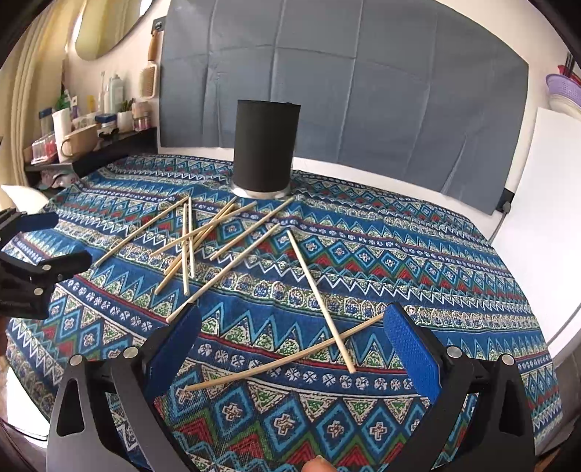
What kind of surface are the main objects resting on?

They are on a table covered with a blue patterned cloth.

Estimate how far from the lens the curved chopstick at x=275, y=364 is.

15.1 centimetres

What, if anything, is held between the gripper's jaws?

The gripper isn't holding anything; its jaws are open.

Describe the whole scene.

Several thin wooden sticks lie scattered on a patterned cloth, with a dark cylindrical container standing behind them. A grey sheet covers part of the wall at the back, and a dark shelf with household items is on the left. The open black jaws of a gripper with blue pads show at the bottom, and part of another gripper is at the left edge.

